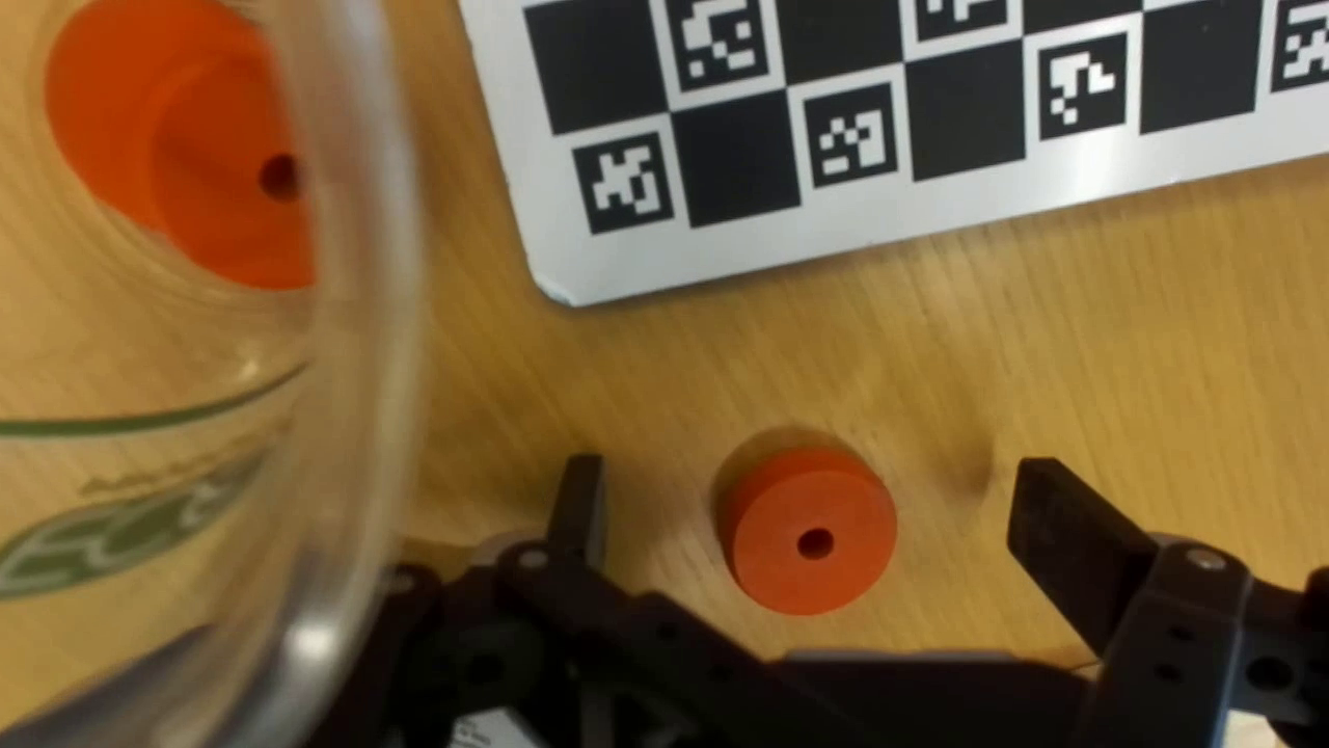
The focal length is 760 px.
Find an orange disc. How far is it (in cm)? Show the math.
Position in the image: (785, 566)
Opposite edges: (728, 567), (886, 488)
Size in pixels = √((886 - 728)² + (567 - 488)²) = 177 px
Real size ≈ 3.7 cm
Depth = focal length · real size / size in pixels = 760 · 3.7 / 177 = 15.9 cm
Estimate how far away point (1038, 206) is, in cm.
13.8
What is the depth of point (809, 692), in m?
0.079
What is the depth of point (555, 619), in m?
0.100
